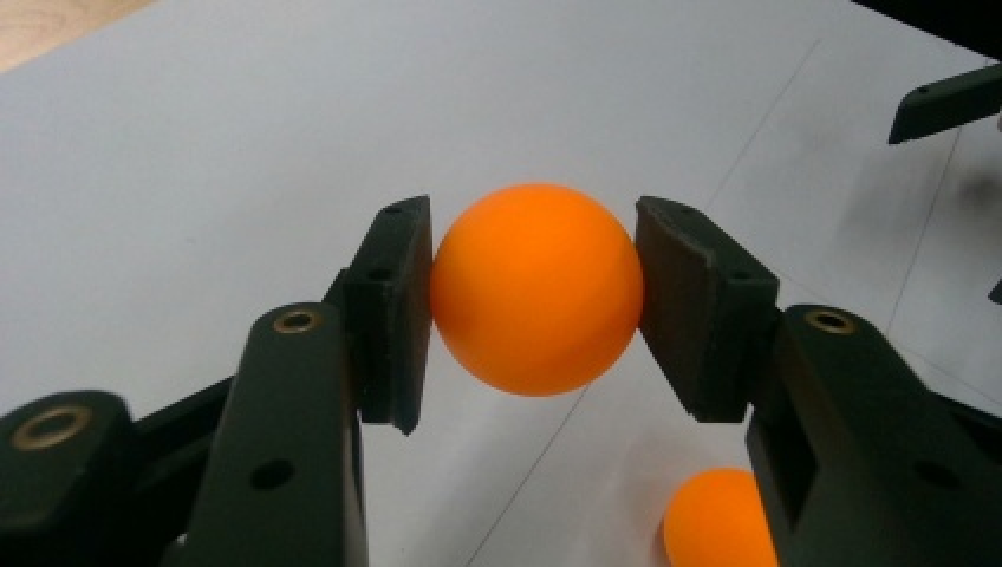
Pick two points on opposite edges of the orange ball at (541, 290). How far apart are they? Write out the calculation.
Actual size ~ 4.1 cm
Edges: (431, 290), (641, 290)
Size in pixels = 641 - 431 = 210 px
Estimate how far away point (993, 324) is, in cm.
22.9
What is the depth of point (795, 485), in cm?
7.1
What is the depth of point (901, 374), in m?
0.065
